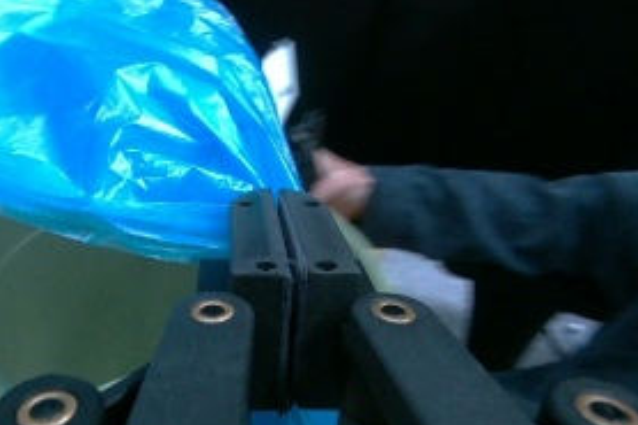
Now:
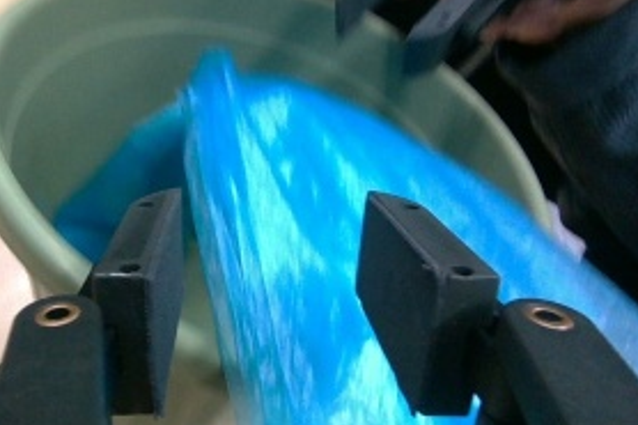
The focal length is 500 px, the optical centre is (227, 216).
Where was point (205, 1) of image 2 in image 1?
hidden
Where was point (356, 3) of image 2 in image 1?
moved
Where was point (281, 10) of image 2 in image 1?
hidden
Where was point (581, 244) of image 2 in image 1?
[467, 286]
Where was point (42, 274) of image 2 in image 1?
out of view
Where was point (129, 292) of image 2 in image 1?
on the gripper
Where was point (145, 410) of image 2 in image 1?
on the gripper
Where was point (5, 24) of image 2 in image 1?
out of view
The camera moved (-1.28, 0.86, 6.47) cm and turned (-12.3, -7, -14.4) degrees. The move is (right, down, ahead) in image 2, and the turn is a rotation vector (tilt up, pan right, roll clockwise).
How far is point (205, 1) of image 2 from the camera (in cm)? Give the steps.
Same point in image 1: hidden, so can't triangulate
Estimated depth ≈ 25.3 cm
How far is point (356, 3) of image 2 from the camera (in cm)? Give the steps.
Same point in image 1: it moved, so can't triangulate
Estimated depth ≈ 18.9 cm
